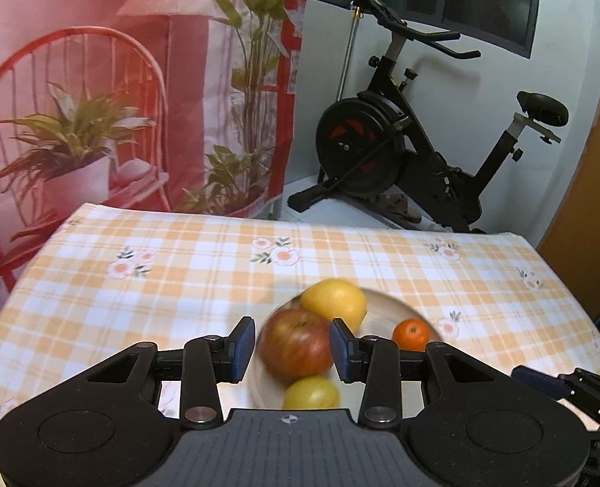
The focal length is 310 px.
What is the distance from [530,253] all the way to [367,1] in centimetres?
108.6

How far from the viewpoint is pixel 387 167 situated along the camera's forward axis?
4.241 ft

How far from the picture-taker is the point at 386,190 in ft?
4.675

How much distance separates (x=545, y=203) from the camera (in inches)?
41.17

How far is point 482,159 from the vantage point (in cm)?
118.9

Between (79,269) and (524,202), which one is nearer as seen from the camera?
(79,269)

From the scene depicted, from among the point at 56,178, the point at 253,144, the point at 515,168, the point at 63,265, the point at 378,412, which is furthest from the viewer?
the point at 515,168

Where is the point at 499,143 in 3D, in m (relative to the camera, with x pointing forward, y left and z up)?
(0.912, -0.739, 0.372)

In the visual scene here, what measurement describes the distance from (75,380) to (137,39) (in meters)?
0.582

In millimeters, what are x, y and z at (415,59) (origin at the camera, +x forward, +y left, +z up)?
(1227, -570, 905)

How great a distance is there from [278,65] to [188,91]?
1.093 ft

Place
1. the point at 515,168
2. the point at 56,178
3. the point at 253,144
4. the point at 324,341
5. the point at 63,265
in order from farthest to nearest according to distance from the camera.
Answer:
1. the point at 515,168
2. the point at 253,144
3. the point at 56,178
4. the point at 63,265
5. the point at 324,341

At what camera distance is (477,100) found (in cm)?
110.6

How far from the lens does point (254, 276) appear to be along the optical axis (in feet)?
1.199

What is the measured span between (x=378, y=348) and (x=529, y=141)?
56.51 inches

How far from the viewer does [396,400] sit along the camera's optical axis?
65 millimetres

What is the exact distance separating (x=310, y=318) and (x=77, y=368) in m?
0.235

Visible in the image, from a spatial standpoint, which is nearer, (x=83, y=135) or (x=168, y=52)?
(x=83, y=135)

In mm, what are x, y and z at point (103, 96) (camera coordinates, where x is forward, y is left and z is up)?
(407, 339, 262)

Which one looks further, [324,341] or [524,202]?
[524,202]

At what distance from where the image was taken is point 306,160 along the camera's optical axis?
1.612 meters

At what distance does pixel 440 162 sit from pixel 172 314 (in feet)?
3.205

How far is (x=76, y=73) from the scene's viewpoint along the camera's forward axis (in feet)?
1.109
